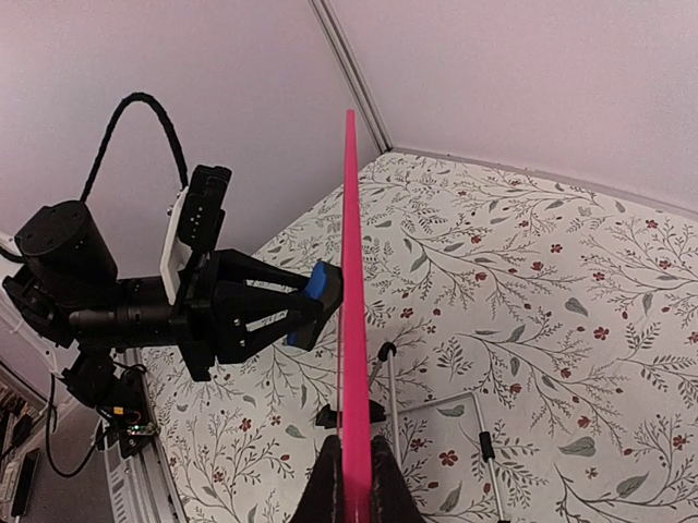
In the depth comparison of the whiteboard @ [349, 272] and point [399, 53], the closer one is the whiteboard @ [349, 272].
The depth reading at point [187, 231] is 22.1 centimetres.
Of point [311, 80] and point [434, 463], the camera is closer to point [434, 463].
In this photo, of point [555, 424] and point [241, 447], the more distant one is point [241, 447].
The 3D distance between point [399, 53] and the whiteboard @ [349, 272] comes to 67.3 centimetres.
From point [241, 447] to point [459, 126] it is 64.6 centimetres.
